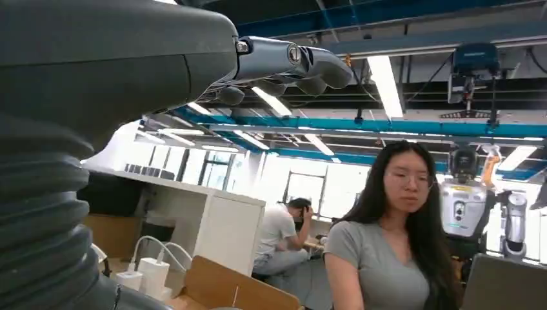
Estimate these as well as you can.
What's the depth to the point at <398, 279> in mm?
about 669 millimetres
